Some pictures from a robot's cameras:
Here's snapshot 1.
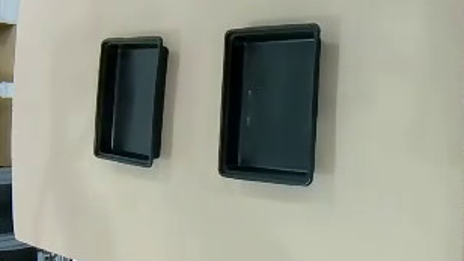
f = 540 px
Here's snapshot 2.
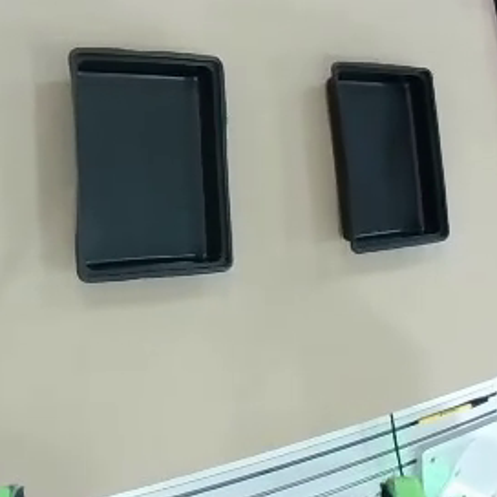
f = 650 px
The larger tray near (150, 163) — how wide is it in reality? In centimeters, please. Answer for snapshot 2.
13.1 cm
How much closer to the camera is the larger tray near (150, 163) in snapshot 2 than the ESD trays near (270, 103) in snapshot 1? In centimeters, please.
11.6 cm
